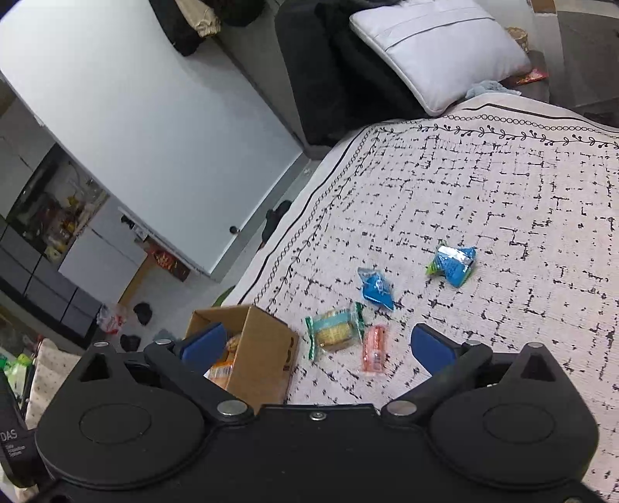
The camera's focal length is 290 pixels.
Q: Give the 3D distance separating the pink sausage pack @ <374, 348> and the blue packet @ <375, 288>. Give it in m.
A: roughly 0.072 m
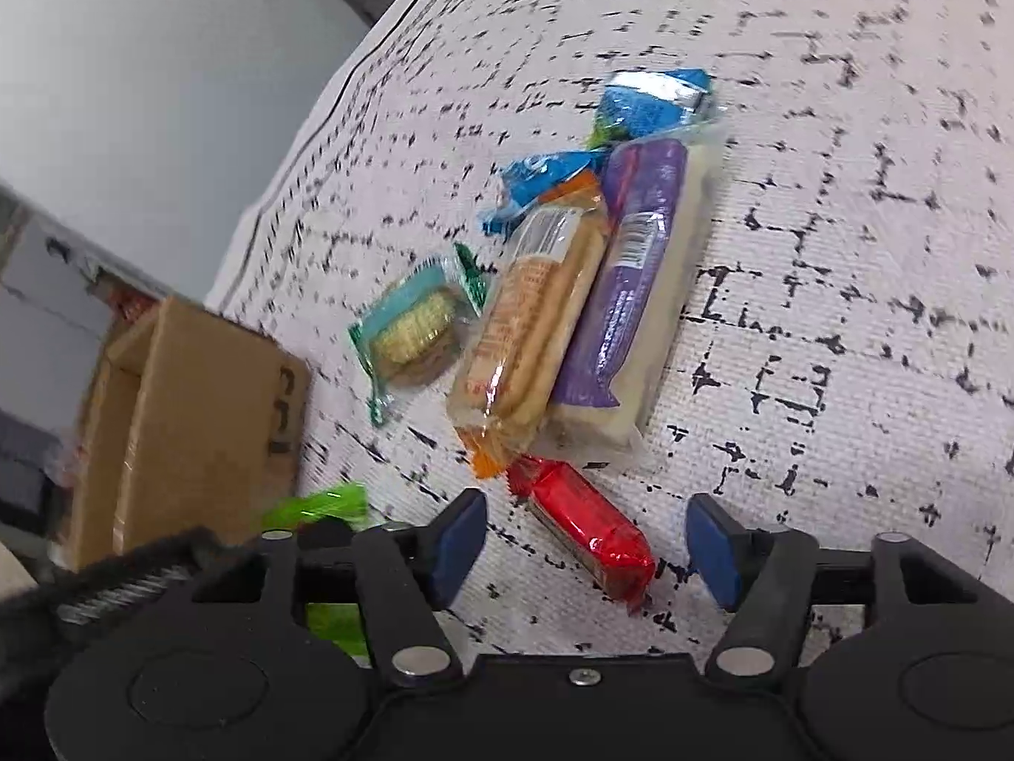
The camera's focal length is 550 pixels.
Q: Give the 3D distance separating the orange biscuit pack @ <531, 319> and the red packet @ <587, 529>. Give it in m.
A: roughly 0.067 m
